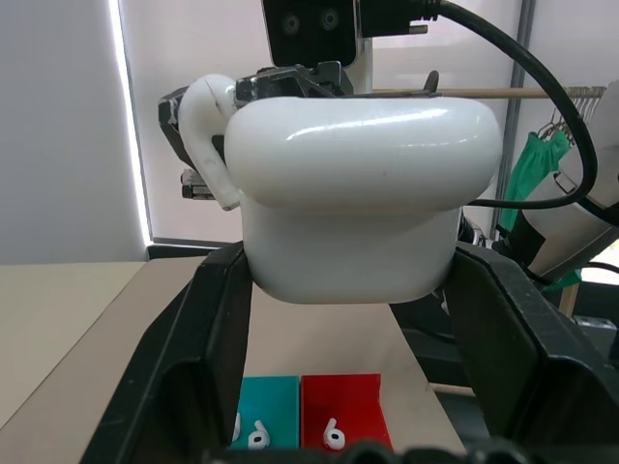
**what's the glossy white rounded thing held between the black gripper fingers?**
it's a white earbud case.

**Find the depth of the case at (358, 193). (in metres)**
0.071

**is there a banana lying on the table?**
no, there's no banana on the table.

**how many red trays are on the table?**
there's one red tray.

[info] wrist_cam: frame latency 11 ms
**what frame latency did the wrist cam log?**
11 ms

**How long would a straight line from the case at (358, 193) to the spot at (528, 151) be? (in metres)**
0.963

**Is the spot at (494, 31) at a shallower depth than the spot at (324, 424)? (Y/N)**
Y

